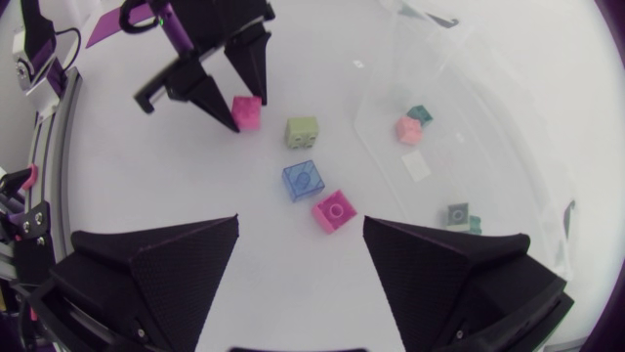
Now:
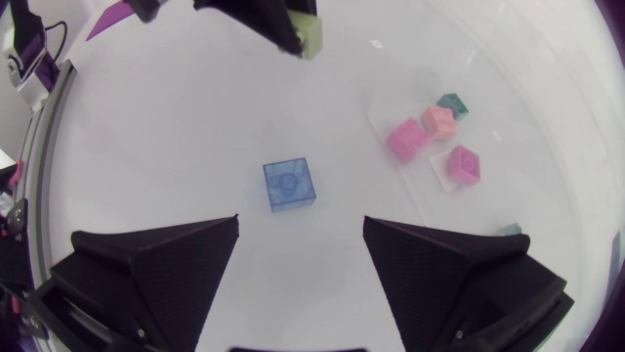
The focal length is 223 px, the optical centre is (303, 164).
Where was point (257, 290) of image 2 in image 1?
[283, 259]
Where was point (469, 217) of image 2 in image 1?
[435, 201]
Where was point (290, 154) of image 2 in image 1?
[298, 156]
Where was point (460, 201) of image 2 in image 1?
[427, 189]
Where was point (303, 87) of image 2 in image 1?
[302, 103]
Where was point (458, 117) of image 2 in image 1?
[424, 124]
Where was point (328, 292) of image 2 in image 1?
[335, 257]
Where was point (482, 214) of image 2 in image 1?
[447, 199]
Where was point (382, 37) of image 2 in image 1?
[362, 57]
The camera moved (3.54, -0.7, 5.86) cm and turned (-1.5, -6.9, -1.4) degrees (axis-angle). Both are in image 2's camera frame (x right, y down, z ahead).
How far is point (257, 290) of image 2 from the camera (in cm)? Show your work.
Same point in image 1: (283, 259)
Lens distortion: too large to triangulate
Estimated depth ~ 13.8 cm
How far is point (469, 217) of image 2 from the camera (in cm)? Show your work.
Same point in image 1: (435, 201)
Lens distortion: too large to triangulate
Estimated depth ~ 17.8 cm
